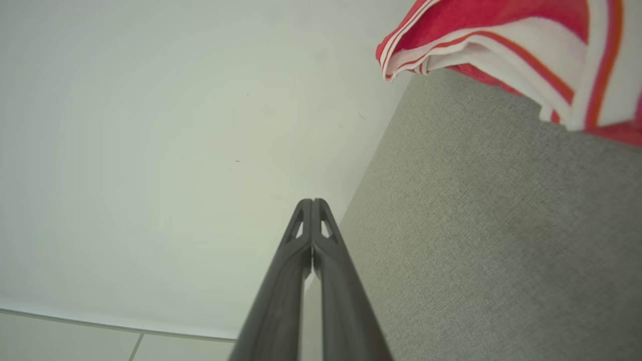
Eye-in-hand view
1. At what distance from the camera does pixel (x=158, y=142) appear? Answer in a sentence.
The depth of pixel (x=158, y=142) is 0.499 m.
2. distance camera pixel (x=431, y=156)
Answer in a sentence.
From the lens, pixel (x=431, y=156) is about 0.244 m away.
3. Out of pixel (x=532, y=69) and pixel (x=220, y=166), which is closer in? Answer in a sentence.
Between pixel (x=532, y=69) and pixel (x=220, y=166), the one more in the foreground is pixel (x=532, y=69).
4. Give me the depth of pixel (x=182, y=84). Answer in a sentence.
The camera is separated from pixel (x=182, y=84) by 0.449 m.
